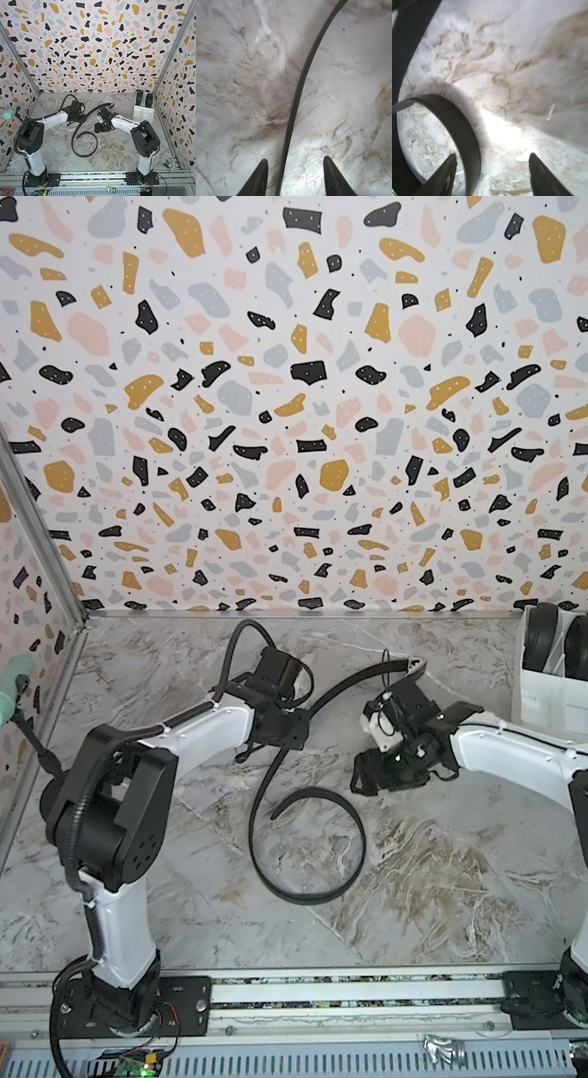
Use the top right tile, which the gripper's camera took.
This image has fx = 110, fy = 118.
Question: Is the curled belt at (x=463, y=129) left or right of the gripper, and by how much?
a) left 3.7 cm
b) right 3.7 cm
Answer: a

Question: For this image, determine the depth of the curled belt at (x=463, y=129).
a) 34.3 cm
b) 21.7 cm
c) 54.0 cm
d) 13.8 cm
Answer: d

